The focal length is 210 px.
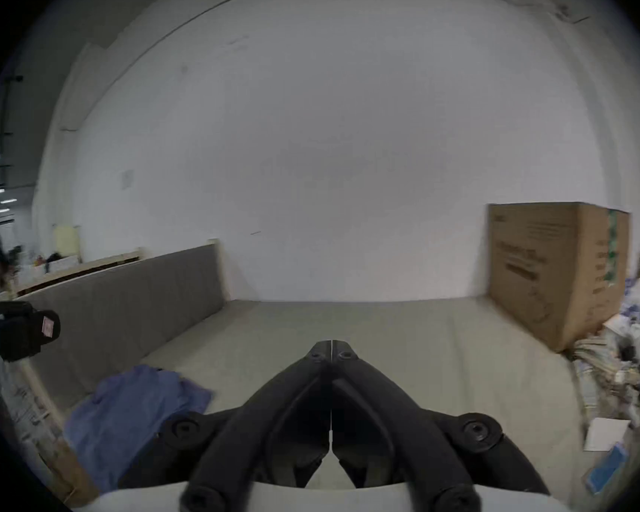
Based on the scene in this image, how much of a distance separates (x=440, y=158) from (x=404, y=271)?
0.585 meters

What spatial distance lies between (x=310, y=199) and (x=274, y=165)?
267 mm

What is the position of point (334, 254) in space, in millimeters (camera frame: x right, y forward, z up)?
(72, 1045, 6)

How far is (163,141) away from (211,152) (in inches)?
22.49

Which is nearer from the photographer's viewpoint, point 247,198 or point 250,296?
point 247,198

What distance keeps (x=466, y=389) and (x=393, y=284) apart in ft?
2.154

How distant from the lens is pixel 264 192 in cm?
106.3

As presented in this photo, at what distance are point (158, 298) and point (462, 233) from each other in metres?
1.418

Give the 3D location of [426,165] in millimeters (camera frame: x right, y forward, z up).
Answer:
(502, 864, 434)

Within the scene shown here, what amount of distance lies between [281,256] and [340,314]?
43.0cm

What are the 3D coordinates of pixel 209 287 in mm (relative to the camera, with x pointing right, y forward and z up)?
(-604, 1050, -173)

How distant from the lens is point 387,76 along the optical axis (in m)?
0.802

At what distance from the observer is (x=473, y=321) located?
0.683 m

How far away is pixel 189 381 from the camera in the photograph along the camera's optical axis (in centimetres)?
49.3

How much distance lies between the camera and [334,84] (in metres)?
0.872

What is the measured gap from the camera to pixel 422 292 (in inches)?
38.61

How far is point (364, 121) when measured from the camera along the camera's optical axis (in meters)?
0.885

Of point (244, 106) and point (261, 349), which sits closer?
point (261, 349)

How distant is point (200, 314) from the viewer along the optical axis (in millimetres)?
951

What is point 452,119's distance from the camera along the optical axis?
779mm
